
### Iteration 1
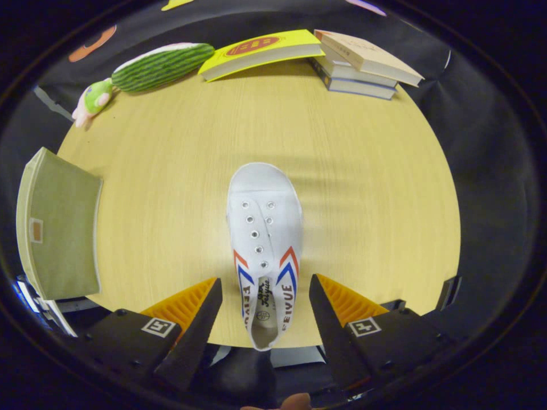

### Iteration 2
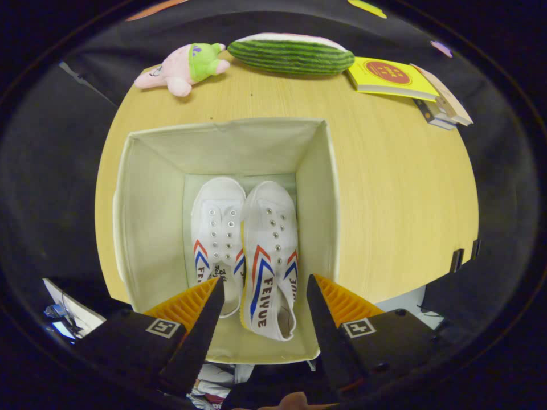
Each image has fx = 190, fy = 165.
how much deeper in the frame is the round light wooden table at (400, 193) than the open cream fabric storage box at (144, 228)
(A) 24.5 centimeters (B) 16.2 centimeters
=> B
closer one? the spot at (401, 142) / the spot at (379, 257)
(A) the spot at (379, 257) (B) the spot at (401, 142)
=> A
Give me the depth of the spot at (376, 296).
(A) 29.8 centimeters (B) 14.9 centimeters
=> A
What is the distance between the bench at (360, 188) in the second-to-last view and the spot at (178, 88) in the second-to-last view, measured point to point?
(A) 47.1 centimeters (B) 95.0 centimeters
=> A
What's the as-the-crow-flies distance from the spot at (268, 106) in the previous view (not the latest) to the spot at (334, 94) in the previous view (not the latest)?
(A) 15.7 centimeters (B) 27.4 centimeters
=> A
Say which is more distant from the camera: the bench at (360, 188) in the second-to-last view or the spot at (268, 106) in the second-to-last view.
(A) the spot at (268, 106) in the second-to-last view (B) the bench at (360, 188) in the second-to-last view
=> A
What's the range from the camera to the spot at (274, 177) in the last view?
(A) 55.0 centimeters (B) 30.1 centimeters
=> B
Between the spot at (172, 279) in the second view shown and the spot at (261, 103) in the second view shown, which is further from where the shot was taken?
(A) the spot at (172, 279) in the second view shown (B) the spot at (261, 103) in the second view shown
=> B
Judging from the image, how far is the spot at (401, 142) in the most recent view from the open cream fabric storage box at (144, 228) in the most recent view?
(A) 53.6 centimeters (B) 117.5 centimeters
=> A
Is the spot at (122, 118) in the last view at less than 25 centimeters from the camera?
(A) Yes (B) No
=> B
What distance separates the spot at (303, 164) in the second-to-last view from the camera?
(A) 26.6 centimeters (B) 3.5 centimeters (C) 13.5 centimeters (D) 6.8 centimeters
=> A
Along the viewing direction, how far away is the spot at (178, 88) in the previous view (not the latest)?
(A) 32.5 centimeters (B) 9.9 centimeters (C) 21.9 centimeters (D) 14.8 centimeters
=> A
